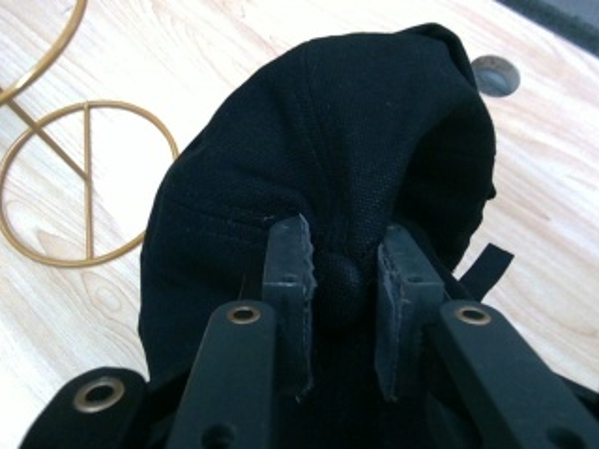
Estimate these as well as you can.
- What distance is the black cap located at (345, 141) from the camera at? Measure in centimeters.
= 9.9
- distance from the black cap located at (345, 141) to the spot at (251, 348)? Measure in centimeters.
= 5.7
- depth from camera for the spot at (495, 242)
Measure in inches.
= 12.9
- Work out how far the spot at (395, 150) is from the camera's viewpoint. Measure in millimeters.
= 99
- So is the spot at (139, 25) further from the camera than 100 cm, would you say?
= no
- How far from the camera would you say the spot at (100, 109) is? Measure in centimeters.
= 37.8
